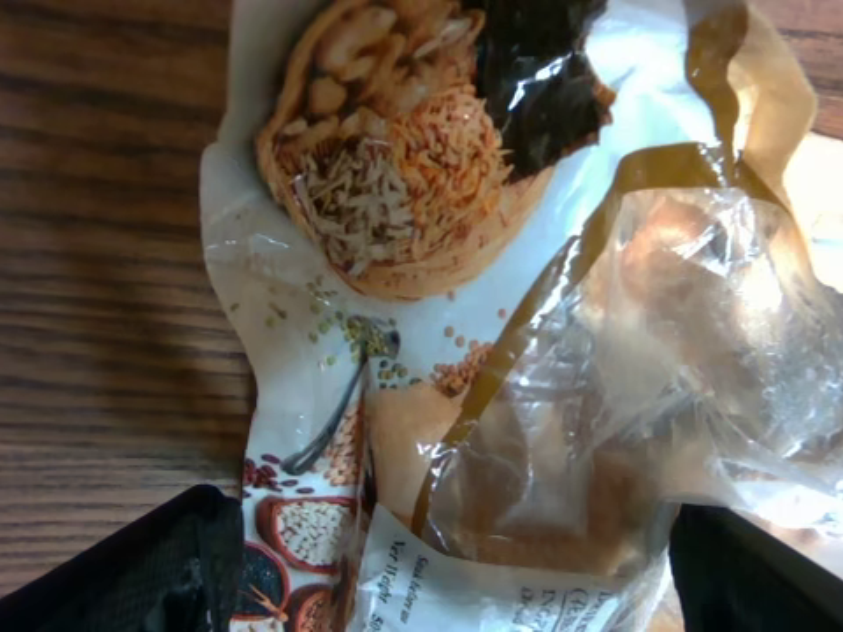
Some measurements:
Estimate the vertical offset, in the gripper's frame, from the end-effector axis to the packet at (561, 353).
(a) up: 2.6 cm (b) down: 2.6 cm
a
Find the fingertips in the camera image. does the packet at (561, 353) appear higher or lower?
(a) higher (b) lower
a
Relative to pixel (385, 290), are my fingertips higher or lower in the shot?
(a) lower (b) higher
a
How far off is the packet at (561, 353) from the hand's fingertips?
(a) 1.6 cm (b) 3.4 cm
b
